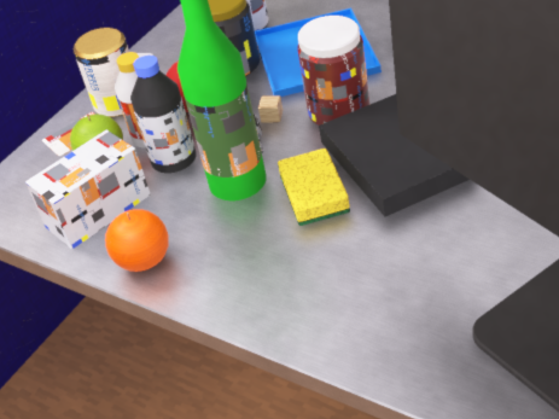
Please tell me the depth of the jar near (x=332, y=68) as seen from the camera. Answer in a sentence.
Measured from the camera, the jar near (x=332, y=68) is 117.3 centimetres away.
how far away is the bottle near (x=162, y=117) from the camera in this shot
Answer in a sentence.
In camera coordinates, the bottle near (x=162, y=117) has a depth of 117.0 centimetres.
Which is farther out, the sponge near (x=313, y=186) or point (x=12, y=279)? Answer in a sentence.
Ranking the sponge near (x=313, y=186) and point (x=12, y=279) by depth, the farther comes out as point (x=12, y=279).
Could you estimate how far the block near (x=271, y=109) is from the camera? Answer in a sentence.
The camera is separated from the block near (x=271, y=109) by 126.2 centimetres.
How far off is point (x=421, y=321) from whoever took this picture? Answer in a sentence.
The depth of point (x=421, y=321) is 98.9 centimetres.
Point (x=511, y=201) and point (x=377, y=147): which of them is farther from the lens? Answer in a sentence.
Looking at point (x=511, y=201) and point (x=377, y=147), the one further back is point (x=377, y=147).
